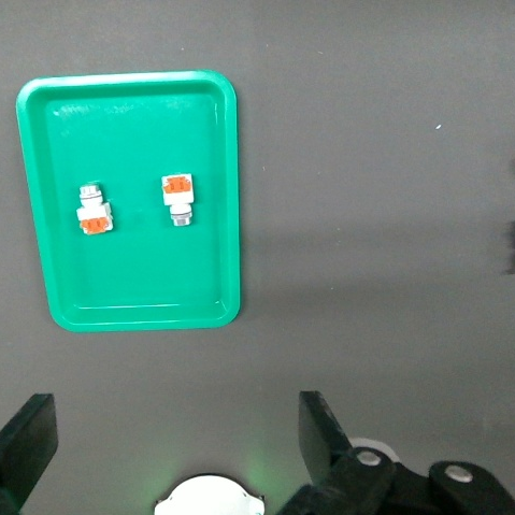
[request] Quick sanity check: is the green tray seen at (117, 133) closer than 100 cm to the end effector tips? (yes/no)
[reply] Yes
